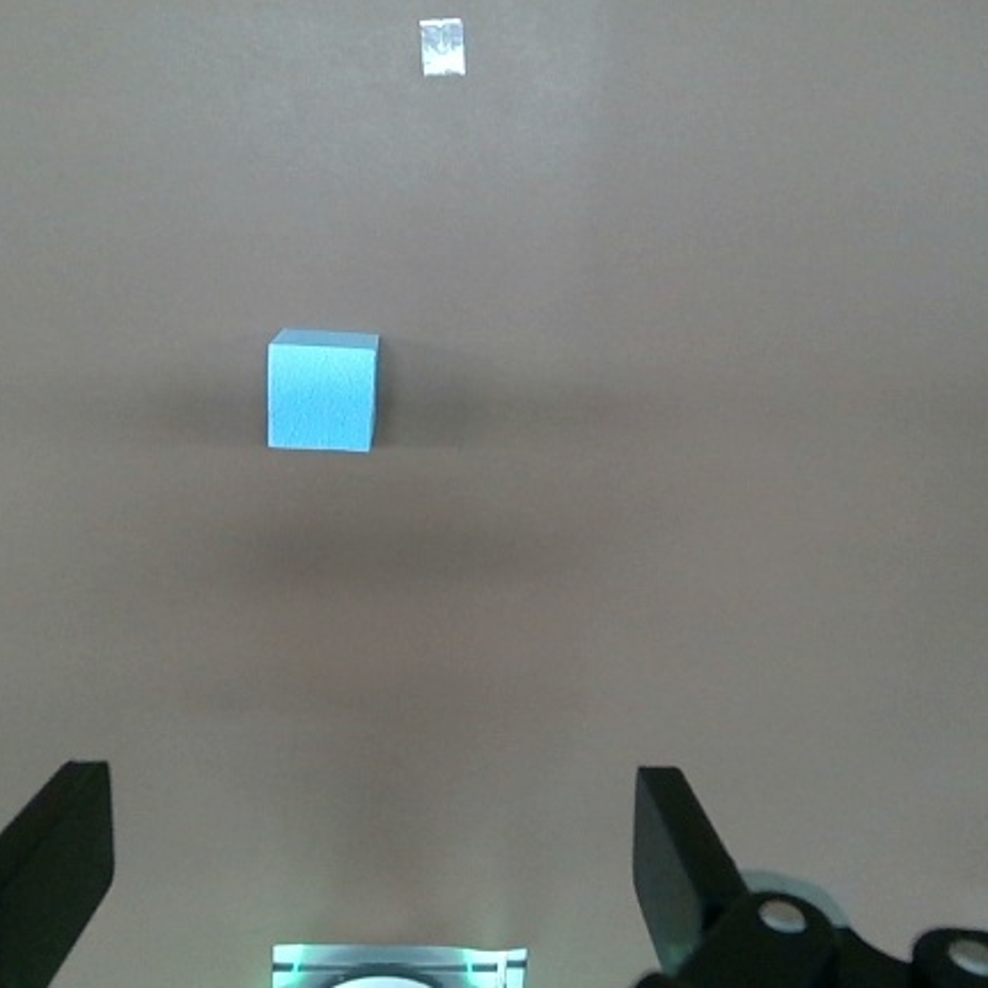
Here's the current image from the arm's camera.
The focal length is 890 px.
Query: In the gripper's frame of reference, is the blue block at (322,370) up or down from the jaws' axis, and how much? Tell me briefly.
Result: Around 3.0 inches up, I think.
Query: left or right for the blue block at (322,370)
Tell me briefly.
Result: Left, no doubt.
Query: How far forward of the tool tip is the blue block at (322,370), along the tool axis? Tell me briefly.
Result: The blue block at (322,370): 13.6 inches.
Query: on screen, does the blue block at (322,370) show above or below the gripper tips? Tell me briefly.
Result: The blue block at (322,370) appears above the gripper tips in the picture.
